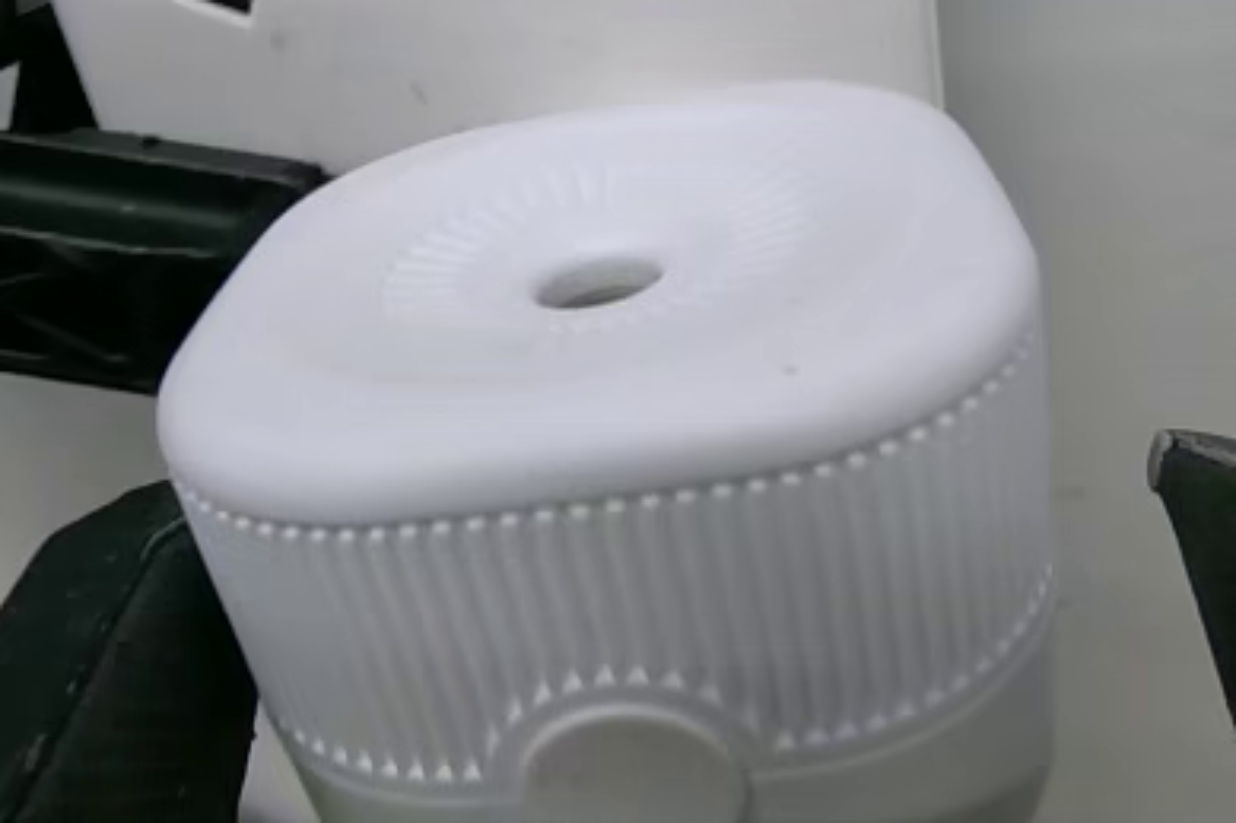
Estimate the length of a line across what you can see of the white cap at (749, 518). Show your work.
Real size ≈ 5.0 cm
Edge pixels: (225, 600), (1047, 473)
Apparent size = √((1047 − 225)² + (600 − 473)²) = 832 px
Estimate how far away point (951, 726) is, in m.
0.073
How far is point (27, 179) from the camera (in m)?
0.114
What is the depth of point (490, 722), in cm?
7.0
